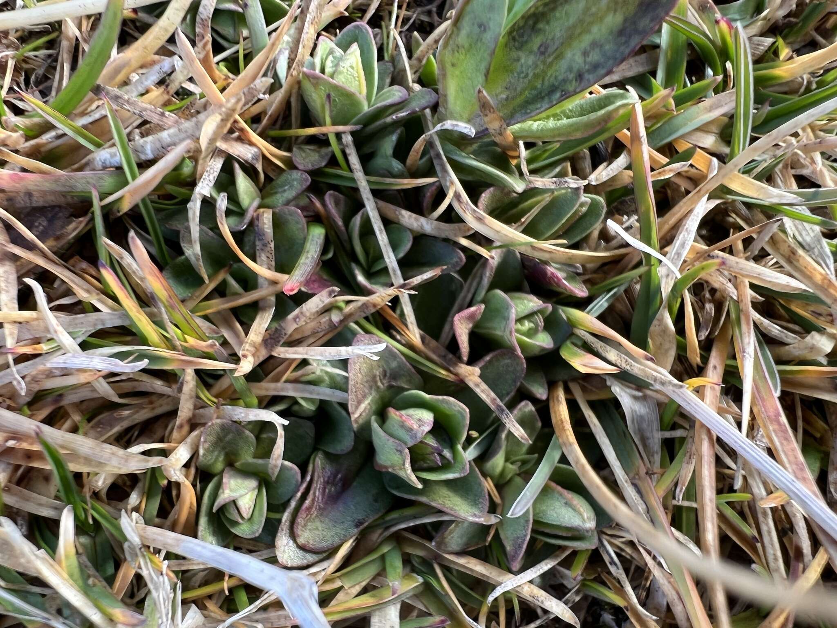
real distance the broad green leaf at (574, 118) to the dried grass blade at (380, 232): 4 cm
